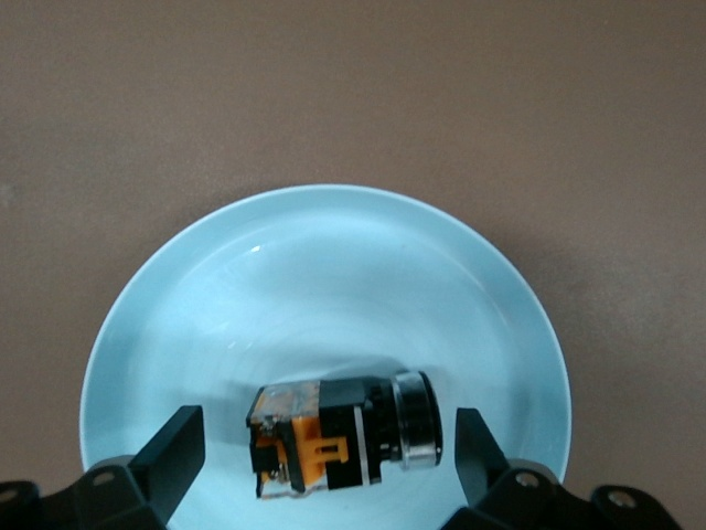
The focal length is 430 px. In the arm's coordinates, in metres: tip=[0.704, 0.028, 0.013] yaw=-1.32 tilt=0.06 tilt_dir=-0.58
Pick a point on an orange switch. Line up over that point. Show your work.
Orange switch: at (341, 442)
Spot straight below the gripper: (329, 431)
Gap right in the image ≈ 0.005 m
Gap up in the image ≈ 0.003 m
Image right, in the arm's axes = (cos(yaw), sin(yaw)) = (cos(-1.32), sin(-1.32)) = (0.248, -0.969)
Image up, in the arm's axes = (-sin(yaw), cos(yaw)) = (0.969, 0.248)
Move = gap right × image right + gap up × image up = 0.005 × (0.248, -0.969) + 0.003 × (0.969, 0.248) = (0.004, -0.004) m
New position = tip + move = (0.704, 0.028) + (0.004, -0.004) = (0.708, 0.024) m
Distance to move = √(0.004² + (-0.004)²) = 0.006 m
Lined up before moving (within 0.02 m)? 0.006 < 0.02, so yes
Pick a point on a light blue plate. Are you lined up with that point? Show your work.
Light blue plate: at (320, 265)
Spot straight below the gripper: (329, 431)
Gap right in the image ≈ -0.002 m
Gap up in the image ≈ 0.064 m
Image right, in the arm's axes = (cos(yaw), sin(yaw)) = (cos(-1.32), sin(-1.32)) = (0.248, -0.969)
Image up, in the arm's axes = (-sin(yaw), cos(yaw)) = (0.969, 0.248)
Move = gap right × image right + gap up × image up = -0.002 × (0.248, -0.969) + 0.064 × (0.969, 0.248) = (0.062, 0.018) m
New position = tip + move = (0.704, 0.028) + (0.062, 0.018) = (0.766, 0.046) m
Distance to move = √(0.062² + 0.018²) = 0.065 m
Lined up (within 0.02 m)? 0.065 ≥ 0.02, so no
